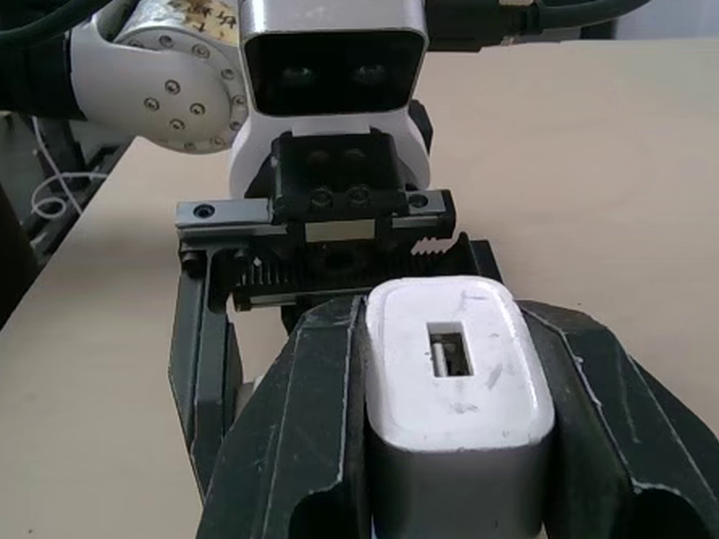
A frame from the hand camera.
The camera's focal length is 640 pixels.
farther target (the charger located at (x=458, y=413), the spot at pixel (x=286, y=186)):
the spot at pixel (x=286, y=186)
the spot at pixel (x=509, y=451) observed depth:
67 millimeters
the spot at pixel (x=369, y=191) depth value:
161 millimeters
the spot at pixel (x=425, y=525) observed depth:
73 millimeters
